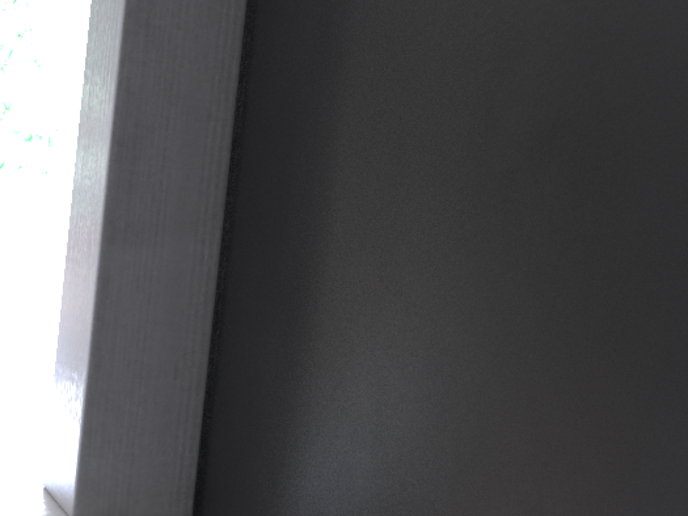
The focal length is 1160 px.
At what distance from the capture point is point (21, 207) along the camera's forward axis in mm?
2884

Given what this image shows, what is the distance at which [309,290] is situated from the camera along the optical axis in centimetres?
109

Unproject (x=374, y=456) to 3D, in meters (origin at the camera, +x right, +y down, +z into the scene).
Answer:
(0.02, 0.16, 0.93)

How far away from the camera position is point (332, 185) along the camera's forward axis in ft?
3.50

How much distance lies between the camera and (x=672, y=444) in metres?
0.61

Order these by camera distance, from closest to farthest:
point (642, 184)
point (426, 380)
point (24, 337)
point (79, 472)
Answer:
point (642, 184) < point (426, 380) < point (79, 472) < point (24, 337)

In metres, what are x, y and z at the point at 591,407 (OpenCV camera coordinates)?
(0.15, 0.09, 0.67)

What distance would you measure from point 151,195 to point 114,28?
0.60 feet

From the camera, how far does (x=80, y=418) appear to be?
127cm

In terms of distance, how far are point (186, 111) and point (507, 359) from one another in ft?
2.12

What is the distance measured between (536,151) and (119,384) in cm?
67

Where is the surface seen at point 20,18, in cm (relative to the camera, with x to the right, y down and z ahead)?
(-74, -54, 279)

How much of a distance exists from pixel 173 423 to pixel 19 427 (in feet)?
2.06

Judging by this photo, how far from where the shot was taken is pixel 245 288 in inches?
49.3

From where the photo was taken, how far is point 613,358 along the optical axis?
661 mm

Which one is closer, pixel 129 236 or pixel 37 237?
pixel 129 236

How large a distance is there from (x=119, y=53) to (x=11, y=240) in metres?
1.23

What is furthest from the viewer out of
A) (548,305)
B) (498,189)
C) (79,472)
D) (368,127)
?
(79,472)

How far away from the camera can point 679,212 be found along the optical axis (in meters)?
0.62

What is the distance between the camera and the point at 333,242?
1.05 meters

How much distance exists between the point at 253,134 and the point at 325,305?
11.7 inches

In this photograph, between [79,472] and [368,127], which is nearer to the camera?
[368,127]

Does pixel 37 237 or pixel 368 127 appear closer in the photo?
pixel 368 127
